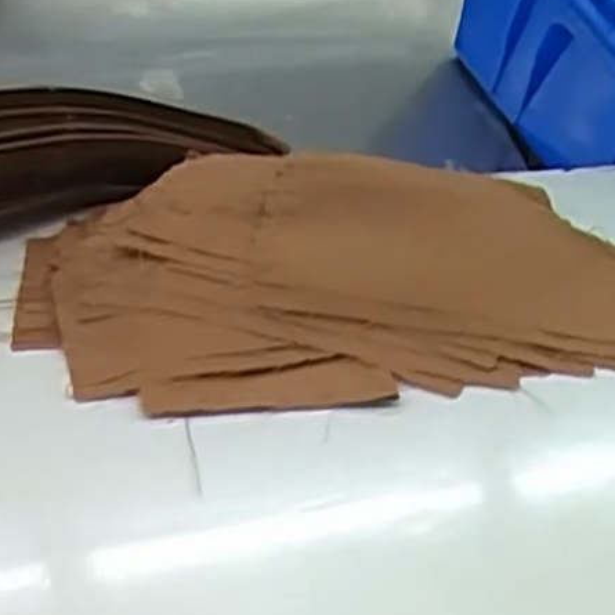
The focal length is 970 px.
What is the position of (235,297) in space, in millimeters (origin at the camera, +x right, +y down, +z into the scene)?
(-34, -5, 460)

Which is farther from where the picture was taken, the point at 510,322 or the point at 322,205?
the point at 322,205

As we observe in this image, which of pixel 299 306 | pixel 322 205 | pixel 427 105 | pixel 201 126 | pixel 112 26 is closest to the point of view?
pixel 299 306

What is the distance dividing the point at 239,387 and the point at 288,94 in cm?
55.3

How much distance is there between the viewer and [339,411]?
16.46 inches

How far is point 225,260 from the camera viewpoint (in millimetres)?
474

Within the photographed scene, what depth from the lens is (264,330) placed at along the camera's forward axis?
449mm

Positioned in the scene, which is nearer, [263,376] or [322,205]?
[263,376]

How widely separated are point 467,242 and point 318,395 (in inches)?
5.33

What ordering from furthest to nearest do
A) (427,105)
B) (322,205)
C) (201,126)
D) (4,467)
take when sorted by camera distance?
(427,105)
(201,126)
(322,205)
(4,467)

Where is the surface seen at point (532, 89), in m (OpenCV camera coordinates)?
(0.191, -0.185, 0.818)

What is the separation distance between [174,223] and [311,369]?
11.7cm

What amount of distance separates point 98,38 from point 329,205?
422mm

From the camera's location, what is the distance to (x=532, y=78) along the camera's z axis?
2.647 feet

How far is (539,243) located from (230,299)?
172 mm

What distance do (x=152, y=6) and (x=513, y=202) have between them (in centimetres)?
45.8

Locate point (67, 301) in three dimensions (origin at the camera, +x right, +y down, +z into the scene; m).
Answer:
(-0.113, -0.003, 0.462)

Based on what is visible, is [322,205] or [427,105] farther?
[427,105]

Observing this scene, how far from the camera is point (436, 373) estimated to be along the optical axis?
441 mm

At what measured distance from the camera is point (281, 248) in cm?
48.8

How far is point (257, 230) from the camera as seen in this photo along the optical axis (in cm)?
49.5

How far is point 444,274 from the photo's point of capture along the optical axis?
0.481 metres

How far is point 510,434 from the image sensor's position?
437 millimetres
